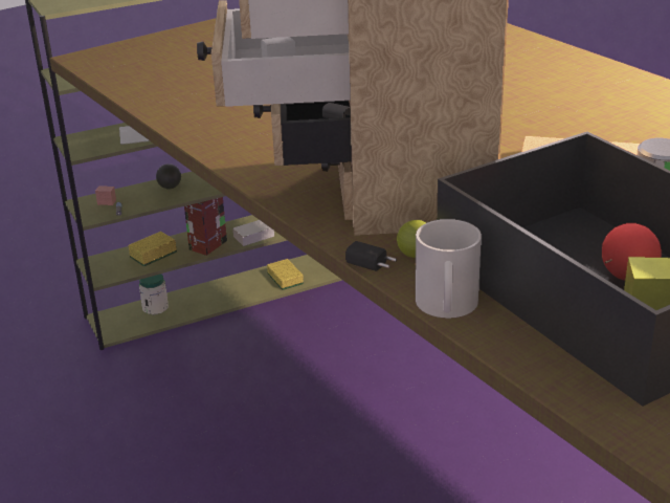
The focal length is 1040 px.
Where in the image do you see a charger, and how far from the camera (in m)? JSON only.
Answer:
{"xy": [367, 256], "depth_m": 1.377}

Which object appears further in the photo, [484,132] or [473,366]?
[484,132]

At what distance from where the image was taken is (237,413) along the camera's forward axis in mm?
2515

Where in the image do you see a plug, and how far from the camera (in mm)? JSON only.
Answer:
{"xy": [335, 111], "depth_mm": 1541}

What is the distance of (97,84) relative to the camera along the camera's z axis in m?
2.02

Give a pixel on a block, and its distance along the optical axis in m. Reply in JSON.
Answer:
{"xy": [665, 280], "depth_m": 1.241}

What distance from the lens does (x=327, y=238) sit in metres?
1.47

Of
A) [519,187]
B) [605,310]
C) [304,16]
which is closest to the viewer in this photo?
[605,310]

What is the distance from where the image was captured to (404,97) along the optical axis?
1.37m

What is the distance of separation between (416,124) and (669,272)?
38.0 cm

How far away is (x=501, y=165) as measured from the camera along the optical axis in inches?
54.90

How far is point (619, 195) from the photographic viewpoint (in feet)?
4.71

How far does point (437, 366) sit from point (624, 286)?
53.16 inches

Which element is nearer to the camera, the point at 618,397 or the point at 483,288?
the point at 618,397

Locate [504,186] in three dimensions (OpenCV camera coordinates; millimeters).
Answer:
(231, -89, 1414)

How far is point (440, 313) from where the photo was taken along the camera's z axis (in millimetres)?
1286

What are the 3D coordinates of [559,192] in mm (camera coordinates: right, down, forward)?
(320, -84, 1479)

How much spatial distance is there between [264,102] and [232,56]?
0.14m

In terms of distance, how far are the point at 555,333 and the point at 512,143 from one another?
567 millimetres

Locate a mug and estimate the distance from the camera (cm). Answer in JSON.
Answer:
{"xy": [447, 270], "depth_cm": 122.7}

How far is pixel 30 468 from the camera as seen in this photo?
93.17 inches
